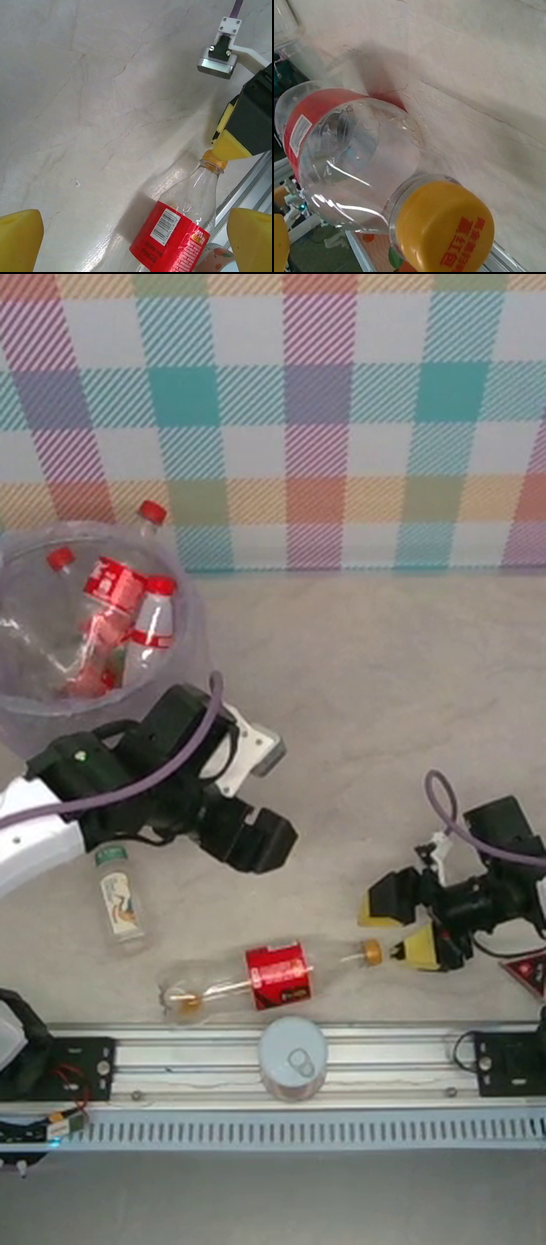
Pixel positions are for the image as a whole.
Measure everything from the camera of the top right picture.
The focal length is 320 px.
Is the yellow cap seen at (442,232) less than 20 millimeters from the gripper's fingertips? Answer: yes
